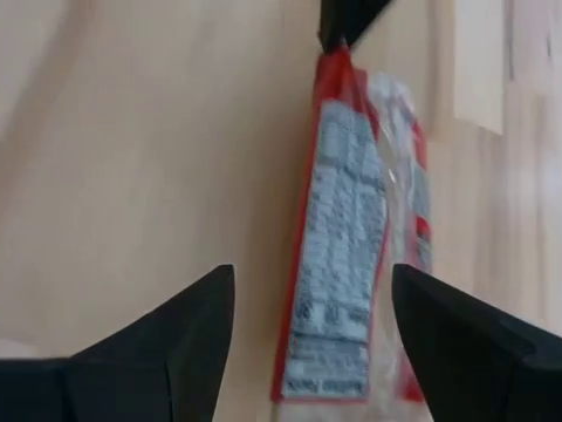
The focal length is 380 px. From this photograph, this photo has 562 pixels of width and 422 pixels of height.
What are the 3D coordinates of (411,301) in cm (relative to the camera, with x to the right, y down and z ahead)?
(3.2, 2.2, 9.3)

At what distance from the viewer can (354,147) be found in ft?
0.493

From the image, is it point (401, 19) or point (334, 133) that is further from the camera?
point (401, 19)

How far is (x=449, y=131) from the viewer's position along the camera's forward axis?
242mm

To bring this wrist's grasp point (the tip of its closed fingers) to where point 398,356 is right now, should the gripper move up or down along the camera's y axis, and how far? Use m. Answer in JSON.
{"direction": "down", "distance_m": 0.046}

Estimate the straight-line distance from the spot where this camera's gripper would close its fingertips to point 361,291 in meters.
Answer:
0.038

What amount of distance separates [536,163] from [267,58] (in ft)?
0.640

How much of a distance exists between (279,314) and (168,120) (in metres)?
0.107

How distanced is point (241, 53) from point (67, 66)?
0.088 meters

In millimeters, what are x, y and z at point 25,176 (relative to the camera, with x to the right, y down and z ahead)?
(-107, -14, 158)

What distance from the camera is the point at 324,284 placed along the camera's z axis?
13.2cm

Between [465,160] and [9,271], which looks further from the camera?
[465,160]

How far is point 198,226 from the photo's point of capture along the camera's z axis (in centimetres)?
17.4

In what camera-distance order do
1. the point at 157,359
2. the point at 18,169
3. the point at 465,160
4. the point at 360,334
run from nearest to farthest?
the point at 157,359 → the point at 360,334 → the point at 18,169 → the point at 465,160

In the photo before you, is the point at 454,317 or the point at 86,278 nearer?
the point at 454,317

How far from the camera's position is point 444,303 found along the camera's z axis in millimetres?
79

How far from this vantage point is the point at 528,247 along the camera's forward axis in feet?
0.762

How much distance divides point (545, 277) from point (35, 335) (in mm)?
267

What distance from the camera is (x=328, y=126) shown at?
0.476ft

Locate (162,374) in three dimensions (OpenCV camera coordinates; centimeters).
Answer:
(-1.8, 2.4, 5.6)

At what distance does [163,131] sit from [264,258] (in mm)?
77

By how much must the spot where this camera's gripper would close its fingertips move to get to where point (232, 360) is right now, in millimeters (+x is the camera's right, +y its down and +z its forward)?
(-31, 44, 51)

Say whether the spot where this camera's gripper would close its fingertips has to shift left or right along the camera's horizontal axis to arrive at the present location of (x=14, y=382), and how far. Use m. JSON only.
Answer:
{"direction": "left", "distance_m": 0.035}

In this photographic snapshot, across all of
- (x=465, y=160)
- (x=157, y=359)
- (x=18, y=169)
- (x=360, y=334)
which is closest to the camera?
(x=157, y=359)

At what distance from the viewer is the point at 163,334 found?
0.065 metres

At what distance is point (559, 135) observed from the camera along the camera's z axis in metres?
0.276

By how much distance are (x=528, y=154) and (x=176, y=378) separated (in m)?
0.280
